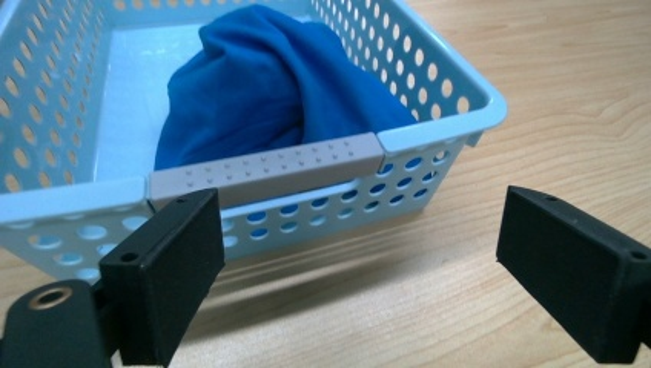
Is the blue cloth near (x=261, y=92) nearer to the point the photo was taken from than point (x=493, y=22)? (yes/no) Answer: Yes.
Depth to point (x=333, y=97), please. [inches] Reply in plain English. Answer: Point (x=333, y=97) appears at a camera distance of 6.7 in.
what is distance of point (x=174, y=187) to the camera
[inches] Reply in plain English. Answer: From the viewpoint of this photo, point (x=174, y=187) is 4.0 in away.
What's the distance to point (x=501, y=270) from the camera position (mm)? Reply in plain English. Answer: Point (x=501, y=270) is at a depth of 185 mm.
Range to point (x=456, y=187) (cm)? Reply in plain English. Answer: Relative to the camera, point (x=456, y=187) sits at a depth of 22.1 cm.
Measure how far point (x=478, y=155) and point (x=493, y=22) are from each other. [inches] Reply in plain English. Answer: The distance of point (x=478, y=155) from point (x=493, y=22) is about 9.3 in.
